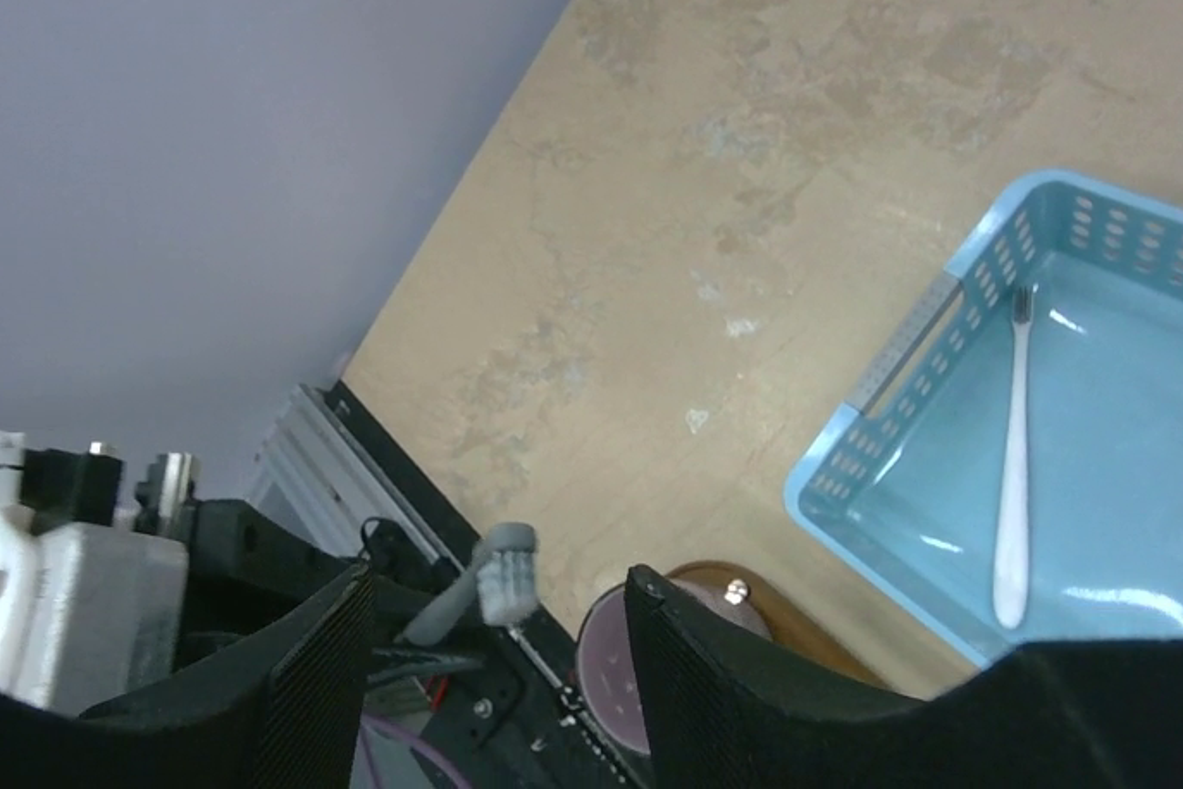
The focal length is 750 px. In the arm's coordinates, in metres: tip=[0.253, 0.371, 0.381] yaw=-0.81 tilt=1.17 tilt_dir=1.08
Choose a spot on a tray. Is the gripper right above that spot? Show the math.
Tray: pixel (892, 491)
Spot straight below the gripper: (507, 569)
Error right in the image ~ 0.017 m
Error up in the image ~ 0.068 m
Image right, in the arm's axes = (cos(yaw), sin(yaw)) = (cos(-0.81), sin(-0.81)) = (0.689, -0.724)
Image up, in the arm's axes = (-sin(yaw), cos(yaw)) = (0.724, 0.689)
Move = error right * image right + error up * image up = 0.017 * (0.689, -0.724) + 0.068 * (0.724, 0.689) = (0.061, 0.035) m
Goal = tip + move = (0.253, 0.371) + (0.061, 0.035) = (0.314, 0.406) m
Length of the move = sqrt(0.061**2 + 0.035**2) = 0.070 m
Lined up (within 0.02 m)? 0.070 >= 0.02, so no
